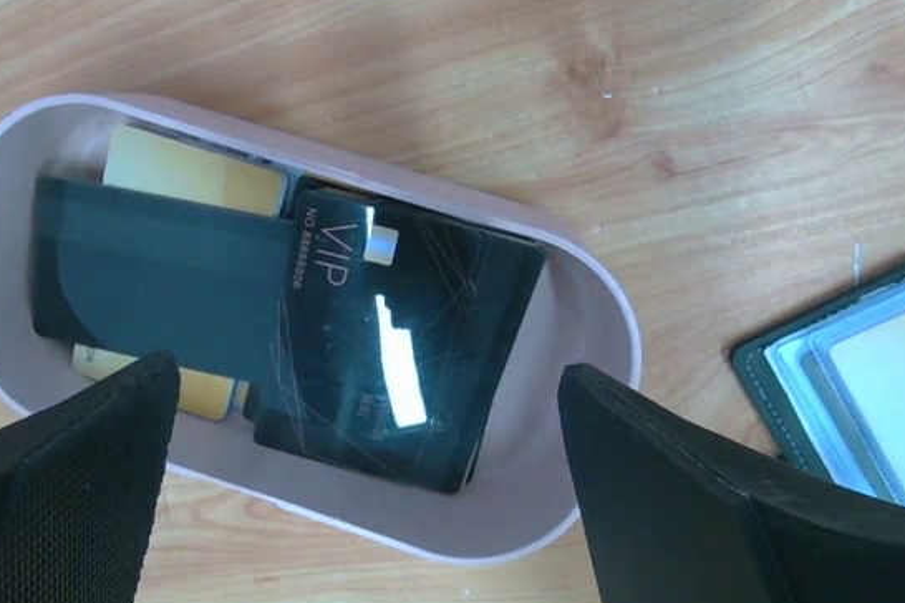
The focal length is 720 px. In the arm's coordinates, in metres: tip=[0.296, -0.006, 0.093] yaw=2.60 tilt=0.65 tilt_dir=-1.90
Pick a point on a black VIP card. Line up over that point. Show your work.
Black VIP card: at (403, 337)
Going straight down, the gripper lands at: (408, 288)
Error right in the picture ≈ -0.001 m
Error up in the picture ≈ -0.016 m
Picture right, in the arm's axes = (cos(yaw), sin(yaw)) = (cos(2.60), sin(2.60)) = (-0.857, 0.516)
Picture up, in the arm's axes = (-sin(yaw), cos(yaw)) = (-0.516, -0.857)
Move = error right * picture right + error up * picture up = -0.001 * (-0.857, 0.516) + (-0.016) * (-0.516, -0.857) = (0.009, 0.013) m
New position = tip + move = (0.296, -0.006) + (0.009, 0.013) = (0.305, 0.007) m
Distance to move = sqrt(0.009^2 + 0.013^2) = 0.016 m
Lined up before the move (within 0.02 m)? 0.016 < 0.02, so yes
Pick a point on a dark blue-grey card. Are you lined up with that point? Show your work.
Dark blue-grey card: at (153, 280)
Going straight down, the gripper lands at: (408, 288)
Error right in the picture ≈ -0.081 m
Error up in the picture ≈ -0.003 m
Picture right, in the arm's axes = (cos(yaw), sin(yaw)) = (cos(2.60), sin(2.60)) = (-0.857, 0.516)
Picture up, in the arm's axes = (-sin(yaw), cos(yaw)) = (-0.516, -0.857)
Move = error right * picture right + error up * picture up = -0.081 * (-0.857, 0.516) + (-0.003) * (-0.516, -0.857) = (0.071, -0.039) m
New position = tip + move = (0.296, -0.006) + (0.071, -0.039) = (0.367, -0.045) m
Distance to move = sqrt(0.071^2 + (-0.039)^2) = 0.081 m
Lined up (within 0.02 m)? 0.081 >= 0.02, so no
